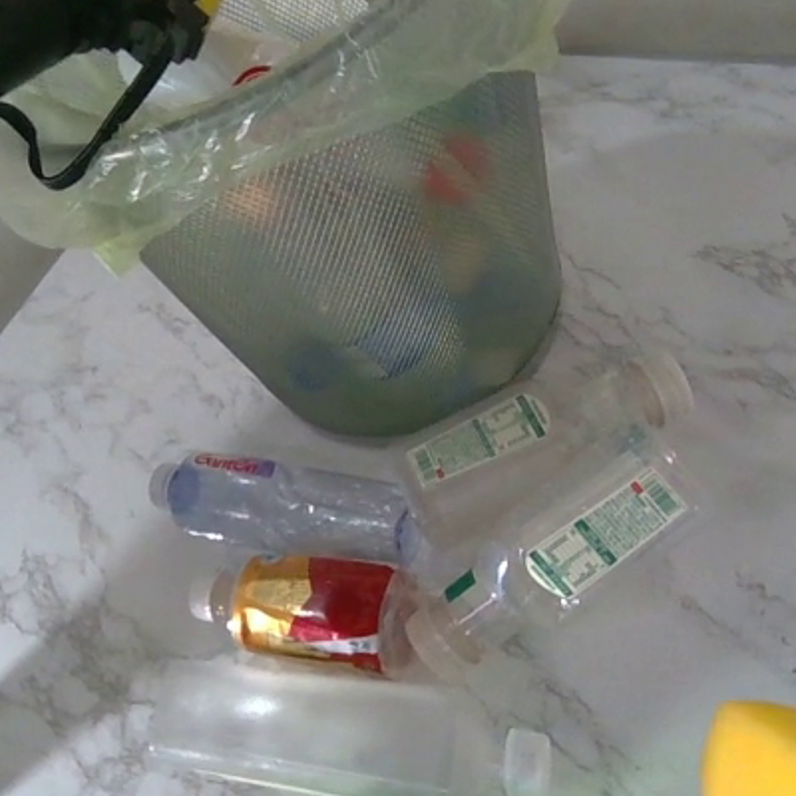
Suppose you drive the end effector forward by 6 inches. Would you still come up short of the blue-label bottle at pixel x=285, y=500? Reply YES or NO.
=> YES
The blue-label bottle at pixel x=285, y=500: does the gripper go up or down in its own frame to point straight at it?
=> down
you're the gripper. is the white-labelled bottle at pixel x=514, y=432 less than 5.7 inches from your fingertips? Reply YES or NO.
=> NO
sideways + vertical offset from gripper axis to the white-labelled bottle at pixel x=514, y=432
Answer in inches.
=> right by 4.0, down by 3.9
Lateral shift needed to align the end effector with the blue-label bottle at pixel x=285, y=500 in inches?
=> left by 0.8
